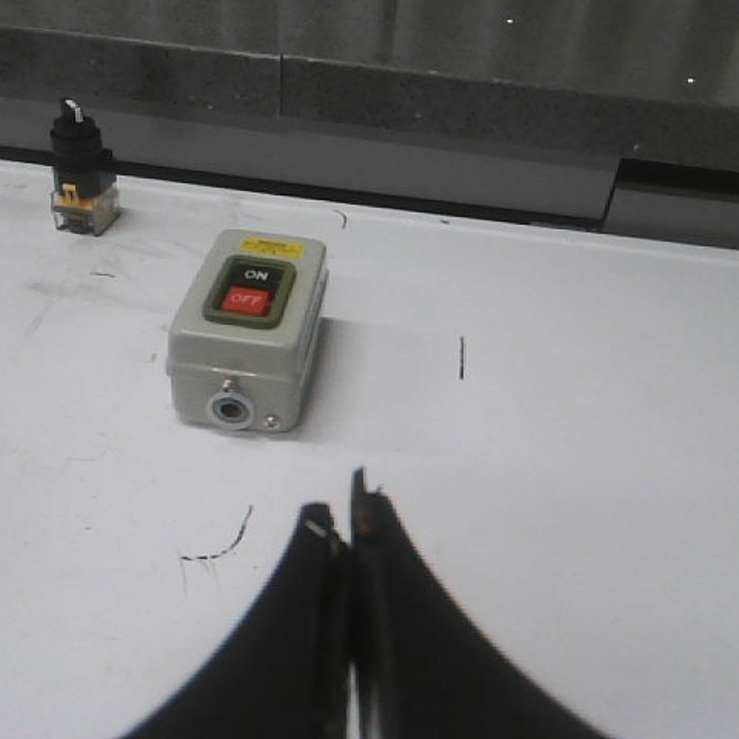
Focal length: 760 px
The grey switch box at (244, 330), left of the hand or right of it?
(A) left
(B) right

(A) left

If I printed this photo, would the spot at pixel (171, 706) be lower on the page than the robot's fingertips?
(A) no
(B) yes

(B) yes

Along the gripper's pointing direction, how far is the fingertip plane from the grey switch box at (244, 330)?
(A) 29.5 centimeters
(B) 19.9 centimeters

(B) 19.9 centimeters

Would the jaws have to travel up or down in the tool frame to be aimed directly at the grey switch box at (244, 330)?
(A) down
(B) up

(A) down

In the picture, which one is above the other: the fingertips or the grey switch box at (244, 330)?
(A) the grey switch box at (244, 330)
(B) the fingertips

(A) the grey switch box at (244, 330)

